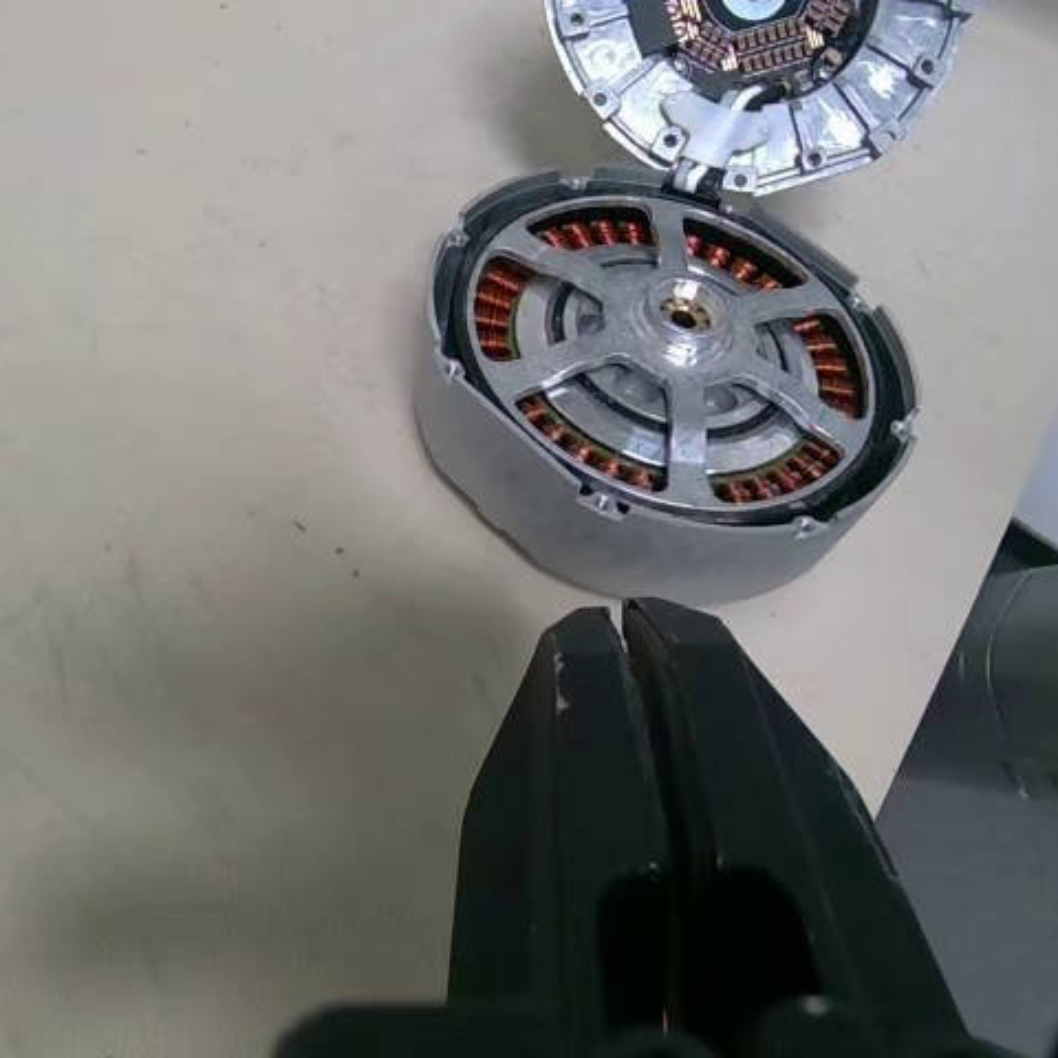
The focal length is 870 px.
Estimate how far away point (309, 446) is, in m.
0.151
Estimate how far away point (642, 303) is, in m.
0.155
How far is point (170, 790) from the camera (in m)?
0.120
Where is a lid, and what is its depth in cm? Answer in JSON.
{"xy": [752, 98], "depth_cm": 17.1}
